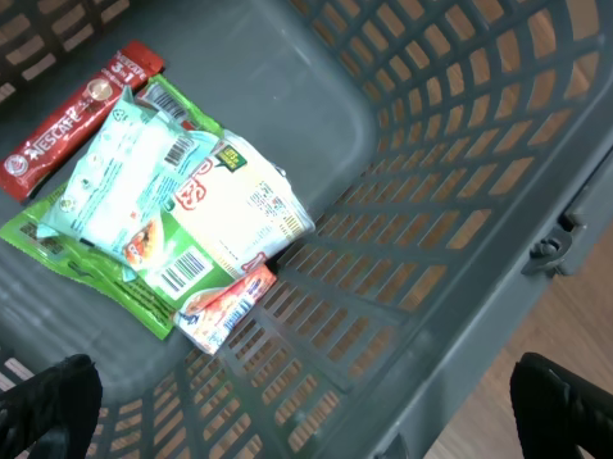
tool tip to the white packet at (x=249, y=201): 178 mm
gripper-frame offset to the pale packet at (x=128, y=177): left: 128 mm, down: 26 mm, forward: 213 mm
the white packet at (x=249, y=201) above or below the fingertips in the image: above
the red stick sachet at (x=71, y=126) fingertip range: 308 mm
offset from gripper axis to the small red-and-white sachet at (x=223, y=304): left: 59 mm, down: 106 mm
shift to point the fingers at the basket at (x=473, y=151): right: 101 mm, up: 4 mm
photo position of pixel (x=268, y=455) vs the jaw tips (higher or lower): lower
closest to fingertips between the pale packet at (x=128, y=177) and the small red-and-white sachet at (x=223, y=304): the small red-and-white sachet
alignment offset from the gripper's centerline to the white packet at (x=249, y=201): left: 36 mm, down: 27 mm
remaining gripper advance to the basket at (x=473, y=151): 175 mm
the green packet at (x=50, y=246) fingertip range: 283 mm
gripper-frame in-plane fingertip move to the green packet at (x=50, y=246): left: 189 mm, down: 73 mm
